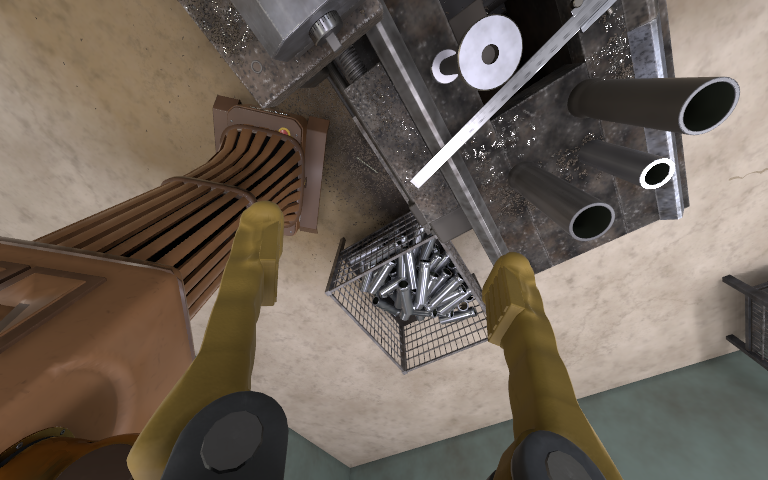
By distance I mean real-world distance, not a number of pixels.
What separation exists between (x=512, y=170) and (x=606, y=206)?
0.18 m

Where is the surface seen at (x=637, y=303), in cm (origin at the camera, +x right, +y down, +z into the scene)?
(162.3, 40.7, 176.6)

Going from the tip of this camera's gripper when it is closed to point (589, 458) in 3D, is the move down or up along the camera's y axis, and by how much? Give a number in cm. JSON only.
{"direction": "down", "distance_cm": 4.1}

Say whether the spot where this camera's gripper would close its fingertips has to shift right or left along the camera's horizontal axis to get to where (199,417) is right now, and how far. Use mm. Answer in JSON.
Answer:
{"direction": "left", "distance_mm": 36}

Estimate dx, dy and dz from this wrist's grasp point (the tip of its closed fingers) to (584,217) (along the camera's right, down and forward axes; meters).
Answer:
(0.256, -0.035, 0.221)

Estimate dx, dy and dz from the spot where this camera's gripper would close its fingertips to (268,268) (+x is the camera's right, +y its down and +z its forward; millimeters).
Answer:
(-42, 4, -42)

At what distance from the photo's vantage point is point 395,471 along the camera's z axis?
2643 mm

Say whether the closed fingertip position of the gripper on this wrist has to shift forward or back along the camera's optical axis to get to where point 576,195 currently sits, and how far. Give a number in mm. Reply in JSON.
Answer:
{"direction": "forward", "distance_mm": 196}

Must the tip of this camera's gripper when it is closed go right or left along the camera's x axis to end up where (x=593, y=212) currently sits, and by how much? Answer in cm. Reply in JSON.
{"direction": "right", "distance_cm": 25.8}

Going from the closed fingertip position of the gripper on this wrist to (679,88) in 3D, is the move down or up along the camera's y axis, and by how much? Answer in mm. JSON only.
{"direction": "up", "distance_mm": 152}

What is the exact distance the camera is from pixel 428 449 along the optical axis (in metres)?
2.63

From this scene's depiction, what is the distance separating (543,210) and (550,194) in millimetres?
24

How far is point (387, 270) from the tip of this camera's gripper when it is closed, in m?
1.12

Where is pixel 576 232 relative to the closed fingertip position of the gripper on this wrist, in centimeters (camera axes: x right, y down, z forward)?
(23.6, -1.5, 20.7)

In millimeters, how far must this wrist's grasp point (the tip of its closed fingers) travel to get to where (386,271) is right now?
1127

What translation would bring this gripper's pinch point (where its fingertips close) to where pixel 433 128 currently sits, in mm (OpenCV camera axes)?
(74, -178, 291)

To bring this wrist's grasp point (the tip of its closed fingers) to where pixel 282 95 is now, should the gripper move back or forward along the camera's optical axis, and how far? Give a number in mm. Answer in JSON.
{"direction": "forward", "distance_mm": 232}

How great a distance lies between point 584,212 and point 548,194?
0.05 meters

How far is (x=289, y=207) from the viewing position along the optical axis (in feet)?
3.71

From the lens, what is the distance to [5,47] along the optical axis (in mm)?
1121
